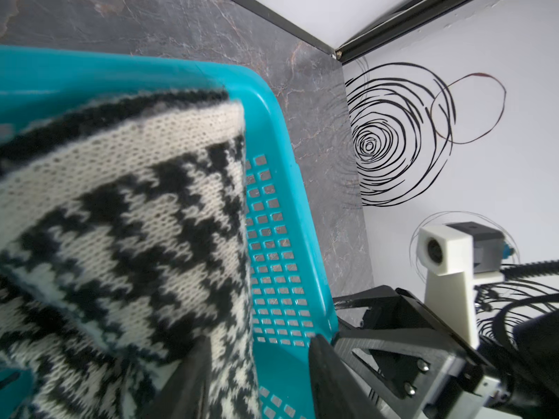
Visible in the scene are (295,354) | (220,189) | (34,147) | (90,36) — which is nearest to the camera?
(34,147)

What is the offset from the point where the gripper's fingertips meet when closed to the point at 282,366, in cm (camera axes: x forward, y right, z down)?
(12.4, 1.0, 8.6)

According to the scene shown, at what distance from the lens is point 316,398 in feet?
0.277

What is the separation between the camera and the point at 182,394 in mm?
60

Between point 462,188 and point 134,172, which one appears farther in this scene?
point 462,188

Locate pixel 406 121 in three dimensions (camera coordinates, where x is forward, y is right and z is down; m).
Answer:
(0.575, 0.293, -0.193)

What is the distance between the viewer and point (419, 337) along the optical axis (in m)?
0.184

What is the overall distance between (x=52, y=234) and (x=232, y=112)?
0.070 meters

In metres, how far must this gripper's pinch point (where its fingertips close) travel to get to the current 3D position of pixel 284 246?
0.103

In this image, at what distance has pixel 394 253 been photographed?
64.0 centimetres

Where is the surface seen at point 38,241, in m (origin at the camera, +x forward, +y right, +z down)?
(0.058, -0.065, 0.008)

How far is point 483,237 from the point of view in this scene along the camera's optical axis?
18.9cm

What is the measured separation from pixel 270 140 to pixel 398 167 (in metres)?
0.527

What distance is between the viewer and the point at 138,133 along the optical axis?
0.217ft

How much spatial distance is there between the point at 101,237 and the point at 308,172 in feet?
1.176

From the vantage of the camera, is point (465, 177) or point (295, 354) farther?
point (465, 177)

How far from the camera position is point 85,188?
6.0cm

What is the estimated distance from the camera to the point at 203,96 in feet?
0.273

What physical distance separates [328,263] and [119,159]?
1.367ft

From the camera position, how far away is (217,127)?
8.6 centimetres

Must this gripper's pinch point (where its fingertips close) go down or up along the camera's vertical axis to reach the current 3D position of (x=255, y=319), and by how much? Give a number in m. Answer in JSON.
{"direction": "down", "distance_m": 0.052}

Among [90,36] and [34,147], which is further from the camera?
[90,36]

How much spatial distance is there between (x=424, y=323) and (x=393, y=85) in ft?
1.760

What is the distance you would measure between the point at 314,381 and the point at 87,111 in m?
0.112

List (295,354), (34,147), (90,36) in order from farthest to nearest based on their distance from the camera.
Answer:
(295,354)
(90,36)
(34,147)

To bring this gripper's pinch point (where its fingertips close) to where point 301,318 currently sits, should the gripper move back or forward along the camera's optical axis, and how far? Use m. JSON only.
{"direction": "forward", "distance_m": 0.116}

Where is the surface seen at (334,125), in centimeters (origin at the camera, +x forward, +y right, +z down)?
(49.9, 11.0, -16.3)
